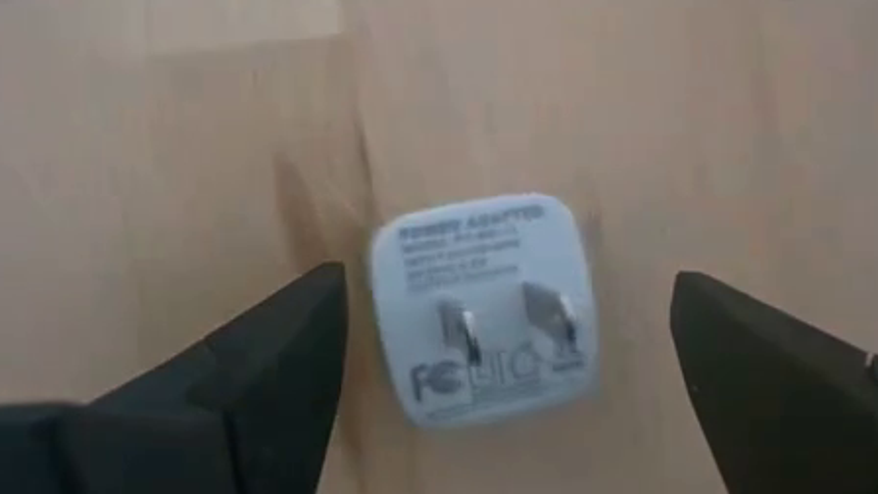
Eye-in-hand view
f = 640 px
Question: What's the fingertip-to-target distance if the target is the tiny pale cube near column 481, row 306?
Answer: About 20 mm.

